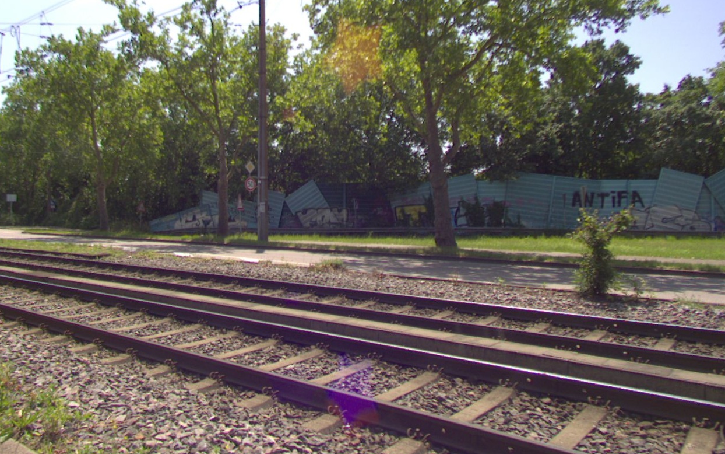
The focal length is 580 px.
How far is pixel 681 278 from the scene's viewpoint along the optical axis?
15645 millimetres

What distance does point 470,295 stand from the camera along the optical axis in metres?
10.5

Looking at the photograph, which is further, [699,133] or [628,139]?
[628,139]

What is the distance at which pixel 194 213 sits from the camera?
54975mm

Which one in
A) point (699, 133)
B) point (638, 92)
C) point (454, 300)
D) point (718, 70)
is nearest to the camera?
point (454, 300)

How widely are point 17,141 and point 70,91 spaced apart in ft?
120

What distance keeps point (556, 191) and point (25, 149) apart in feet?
175

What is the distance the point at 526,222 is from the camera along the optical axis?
144 feet

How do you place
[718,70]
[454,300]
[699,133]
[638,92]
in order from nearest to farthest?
[454,300] → [718,70] → [699,133] → [638,92]

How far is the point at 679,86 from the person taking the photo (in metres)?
47.3

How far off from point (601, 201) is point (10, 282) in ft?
130

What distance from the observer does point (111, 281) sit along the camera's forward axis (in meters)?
11.4

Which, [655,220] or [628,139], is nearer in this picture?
[655,220]

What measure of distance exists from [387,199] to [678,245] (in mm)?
19003

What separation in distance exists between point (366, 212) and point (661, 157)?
2101cm

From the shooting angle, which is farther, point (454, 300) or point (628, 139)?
point (628, 139)

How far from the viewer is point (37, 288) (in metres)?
10.2

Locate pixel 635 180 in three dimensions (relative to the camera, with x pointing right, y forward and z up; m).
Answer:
(21.57, 49.78, 3.72)

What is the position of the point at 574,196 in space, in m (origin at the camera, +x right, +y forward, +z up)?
(14.80, 43.47, 2.12)

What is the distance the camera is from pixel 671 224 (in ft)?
140

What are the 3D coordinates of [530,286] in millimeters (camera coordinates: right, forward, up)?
(3408, 12705, -1183)

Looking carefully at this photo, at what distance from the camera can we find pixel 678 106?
44903 millimetres

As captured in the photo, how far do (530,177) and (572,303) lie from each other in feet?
117
